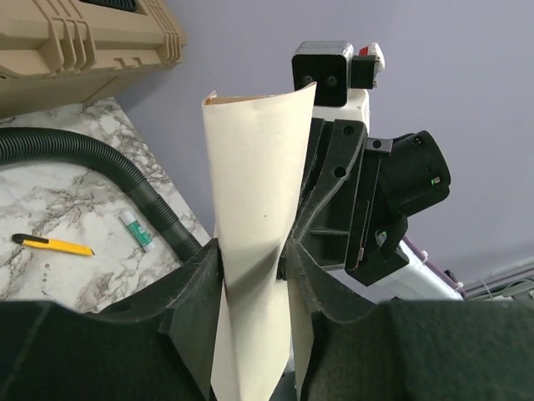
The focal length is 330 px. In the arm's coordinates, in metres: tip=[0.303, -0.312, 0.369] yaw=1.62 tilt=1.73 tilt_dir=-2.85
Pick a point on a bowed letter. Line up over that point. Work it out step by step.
Bowed letter: pixel (259, 192)
Where the gripper would land: (255, 245)
Error right in the picture ≈ -0.024 m
Error up in the picture ≈ -0.004 m
Picture right, in the arm's axes = (cos(yaw), sin(yaw)) = (cos(1.62), sin(1.62)) = (-0.049, 0.999)
Picture up, in the arm's axes = (-sin(yaw), cos(yaw)) = (-0.999, -0.049)
Move = error right × picture right + error up × picture up = -0.024 × (-0.049, 0.999) + (-0.004) × (-0.999, -0.049) = (0.005, -0.024) m
Target = tip + move = (0.303, -0.312) + (0.005, -0.024) = (0.308, -0.336) m
Distance to move = √(0.005² + (-0.024)²) = 0.025 m
Lined up to begin with (within 0.02 m)? 0.025 ≥ 0.02, so no
